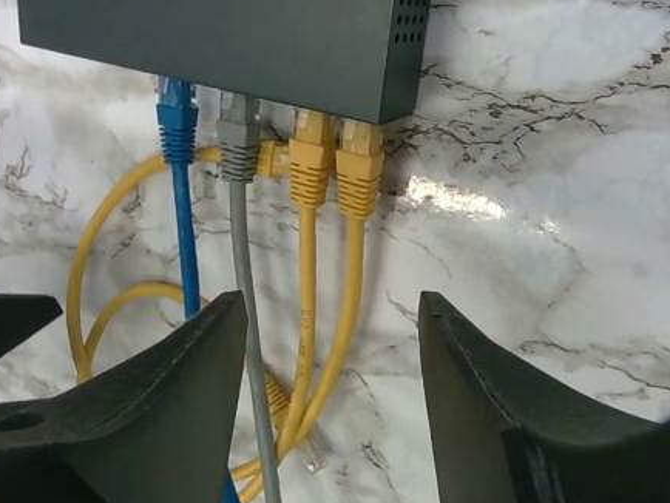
[request] Distance between end-effector fingertips and the grey plug at [236, 130]? (in centimeters) Roughly is fine. Don't use digits.
[reply] eight centimetres
[request] How far should the hand move laterally to line up with the blue plug at [176, 118]? (in centimeters) Roughly is fine. Don't use digits.
[reply] left: six centimetres
[request] What is the depth gap between the gripper fingertips and the blue plug at [176, 118], along the approach direction only? (in centimeters) Roughly is fine. Don't use digits.
[reply] nine centimetres
